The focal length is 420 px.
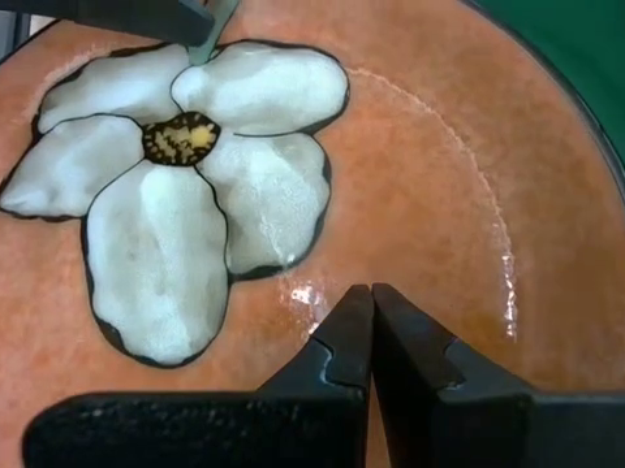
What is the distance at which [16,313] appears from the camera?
14.3 cm

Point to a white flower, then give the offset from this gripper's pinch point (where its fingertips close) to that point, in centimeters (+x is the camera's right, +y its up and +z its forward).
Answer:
(254, 222), offset (-3.6, 2.1, 2.1)

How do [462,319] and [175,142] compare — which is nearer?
[462,319]

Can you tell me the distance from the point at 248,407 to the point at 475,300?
8.4cm

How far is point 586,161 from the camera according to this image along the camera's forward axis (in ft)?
0.33

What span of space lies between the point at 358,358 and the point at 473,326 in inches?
1.90

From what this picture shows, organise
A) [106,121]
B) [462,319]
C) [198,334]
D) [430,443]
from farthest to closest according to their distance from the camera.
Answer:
[106,121] → [198,334] → [462,319] → [430,443]

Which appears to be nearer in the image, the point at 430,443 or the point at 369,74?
the point at 430,443

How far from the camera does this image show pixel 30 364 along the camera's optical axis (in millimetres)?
136

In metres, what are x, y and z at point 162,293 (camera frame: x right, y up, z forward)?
(-0.045, -0.018, 0.132)

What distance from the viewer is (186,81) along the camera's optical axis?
15.0 cm

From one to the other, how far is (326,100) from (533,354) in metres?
0.09

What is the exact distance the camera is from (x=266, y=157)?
0.14 metres

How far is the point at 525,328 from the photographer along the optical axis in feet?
0.33

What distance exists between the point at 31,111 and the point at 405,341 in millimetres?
160

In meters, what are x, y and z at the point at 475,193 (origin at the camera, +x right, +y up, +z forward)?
(0.045, 0.011, 0.114)

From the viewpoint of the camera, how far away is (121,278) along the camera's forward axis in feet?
0.45

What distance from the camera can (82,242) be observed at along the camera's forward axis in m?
0.14
